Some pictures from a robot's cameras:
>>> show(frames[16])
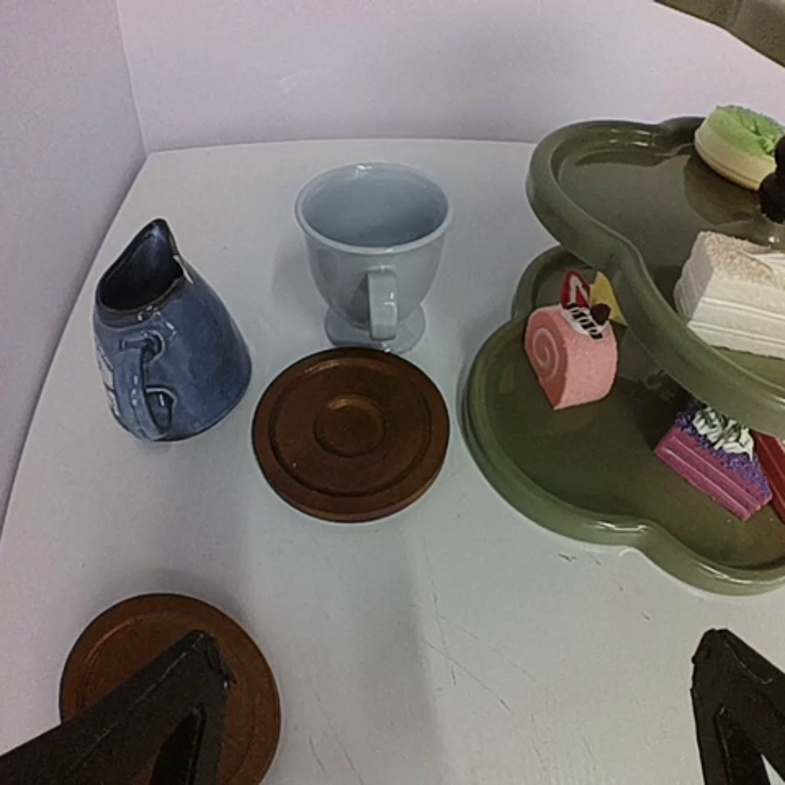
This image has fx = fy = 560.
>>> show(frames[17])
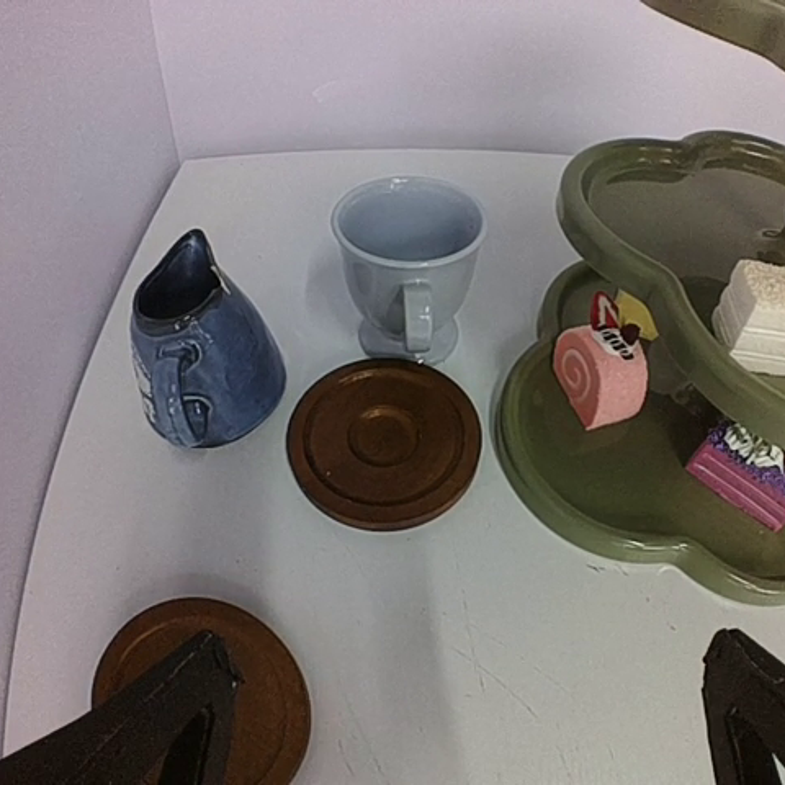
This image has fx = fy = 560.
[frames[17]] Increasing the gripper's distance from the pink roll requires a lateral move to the left.
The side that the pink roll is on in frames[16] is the right.
